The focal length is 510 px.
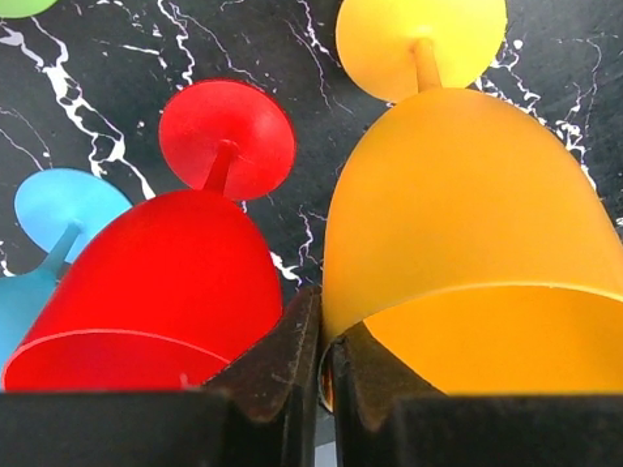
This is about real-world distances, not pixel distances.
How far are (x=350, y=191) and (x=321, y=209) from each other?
179 millimetres

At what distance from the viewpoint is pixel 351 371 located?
3.34 inches

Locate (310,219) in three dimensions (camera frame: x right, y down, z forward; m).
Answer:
(0.000, -0.008, 0.316)

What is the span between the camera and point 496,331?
0.160 meters

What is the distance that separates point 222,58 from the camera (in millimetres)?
255

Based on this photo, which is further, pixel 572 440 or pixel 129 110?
pixel 129 110

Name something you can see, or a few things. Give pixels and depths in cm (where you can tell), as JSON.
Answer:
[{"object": "yellow-orange plastic wine glass", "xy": [472, 234]}, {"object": "red plastic wine glass", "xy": [165, 273]}, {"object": "black marbled table", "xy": [602, 38], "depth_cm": 24.2}]

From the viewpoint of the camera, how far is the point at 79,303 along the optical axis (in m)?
0.143

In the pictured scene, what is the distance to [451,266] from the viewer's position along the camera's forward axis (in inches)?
3.84

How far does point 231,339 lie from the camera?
0.146 metres

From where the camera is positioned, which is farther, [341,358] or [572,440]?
[341,358]

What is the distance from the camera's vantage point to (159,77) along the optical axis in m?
0.262

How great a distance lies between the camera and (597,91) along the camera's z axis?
0.259m

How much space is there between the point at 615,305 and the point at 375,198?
0.071 meters

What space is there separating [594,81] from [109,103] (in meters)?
0.252

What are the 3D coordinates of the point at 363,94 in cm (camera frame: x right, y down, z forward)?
(2.7, -7.2, 26.4)

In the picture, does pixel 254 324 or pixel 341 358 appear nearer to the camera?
pixel 341 358

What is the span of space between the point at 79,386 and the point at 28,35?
173 mm
